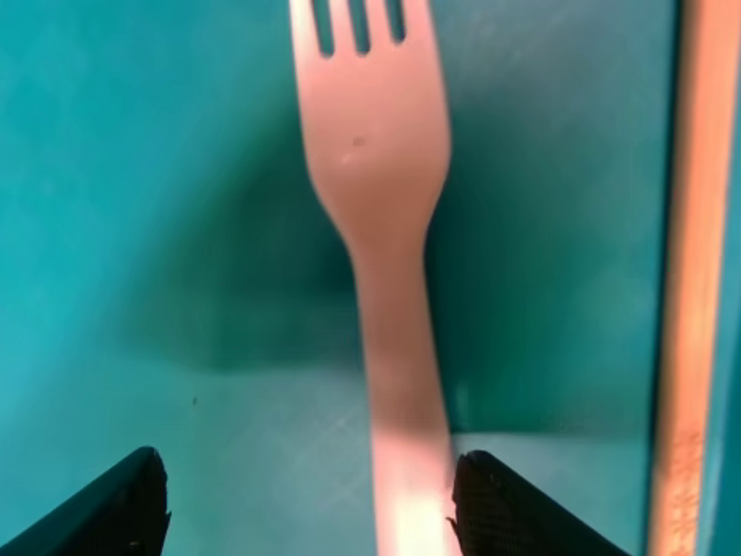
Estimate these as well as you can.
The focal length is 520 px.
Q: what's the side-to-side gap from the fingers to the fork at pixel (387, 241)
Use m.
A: right 0.015 m
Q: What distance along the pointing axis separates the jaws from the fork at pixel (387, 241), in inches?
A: approximately 0.9 in
